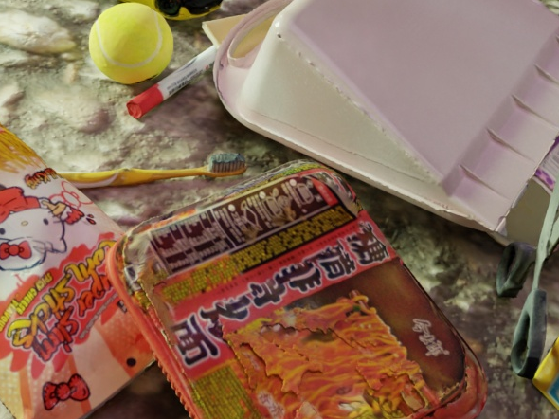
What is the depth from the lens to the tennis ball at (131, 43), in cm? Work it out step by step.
Edges: (88, 43), (173, 43)
True span across the line of sight: about 6.8 cm
Apparent span = 173 - 88 = 85 px
Focal length: about 870 px
Depth = focal length * true span / apparent span = 870 * 6.8 / 85 = 69.6 cm
